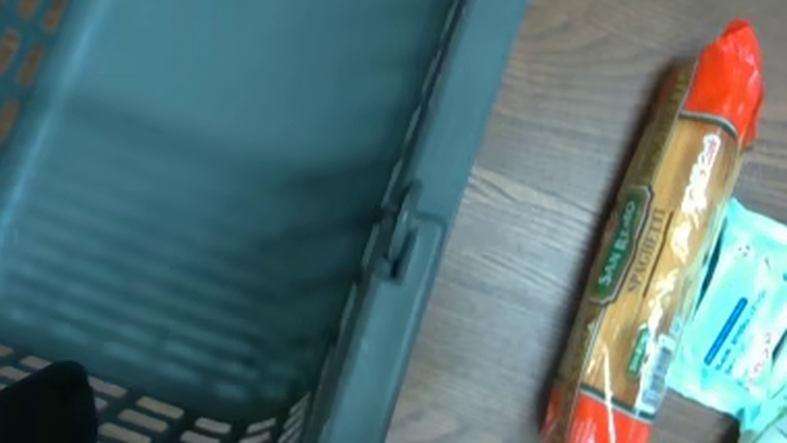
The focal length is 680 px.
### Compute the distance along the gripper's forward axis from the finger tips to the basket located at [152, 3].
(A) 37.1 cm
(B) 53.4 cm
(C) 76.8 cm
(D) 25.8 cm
A

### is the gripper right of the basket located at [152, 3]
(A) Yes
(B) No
A

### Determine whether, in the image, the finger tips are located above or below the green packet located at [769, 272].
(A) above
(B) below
B

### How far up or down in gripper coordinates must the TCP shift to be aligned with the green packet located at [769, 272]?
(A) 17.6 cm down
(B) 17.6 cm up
A

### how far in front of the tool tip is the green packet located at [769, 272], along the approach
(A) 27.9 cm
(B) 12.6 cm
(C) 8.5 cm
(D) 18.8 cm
A

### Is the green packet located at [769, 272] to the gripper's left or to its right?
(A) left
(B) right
B

